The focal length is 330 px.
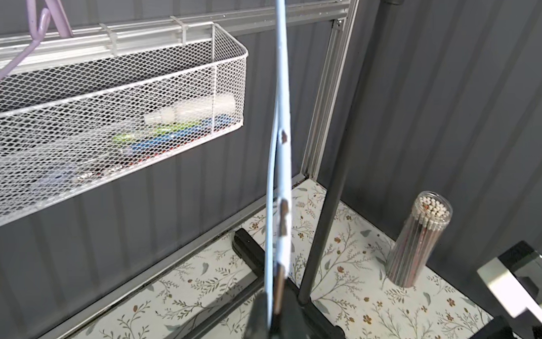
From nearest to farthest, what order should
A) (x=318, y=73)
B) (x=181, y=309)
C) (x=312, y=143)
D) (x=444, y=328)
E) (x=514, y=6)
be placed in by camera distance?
(x=514, y=6), (x=181, y=309), (x=444, y=328), (x=318, y=73), (x=312, y=143)

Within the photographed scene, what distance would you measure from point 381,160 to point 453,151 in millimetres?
173

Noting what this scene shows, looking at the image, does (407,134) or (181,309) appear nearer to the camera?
(181,309)

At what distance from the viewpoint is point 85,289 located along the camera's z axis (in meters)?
0.624

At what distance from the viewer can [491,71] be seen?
57.9cm

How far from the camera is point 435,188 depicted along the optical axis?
0.748 meters

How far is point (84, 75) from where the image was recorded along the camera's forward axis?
386mm

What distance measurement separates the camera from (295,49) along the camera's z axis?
690 mm

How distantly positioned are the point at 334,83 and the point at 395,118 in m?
0.169

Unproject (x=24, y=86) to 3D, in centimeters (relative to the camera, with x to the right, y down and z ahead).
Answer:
(-26.6, -8.5, 35.2)

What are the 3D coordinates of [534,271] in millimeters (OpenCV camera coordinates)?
(203, 71, 267)

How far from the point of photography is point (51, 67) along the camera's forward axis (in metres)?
0.356

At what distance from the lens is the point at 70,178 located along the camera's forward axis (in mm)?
352

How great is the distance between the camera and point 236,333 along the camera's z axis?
63.2 centimetres

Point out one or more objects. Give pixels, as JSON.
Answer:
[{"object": "white mesh basket", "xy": [24, 143]}]

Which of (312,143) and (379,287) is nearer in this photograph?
(379,287)

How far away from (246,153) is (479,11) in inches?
20.51

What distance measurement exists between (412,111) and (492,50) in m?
0.188
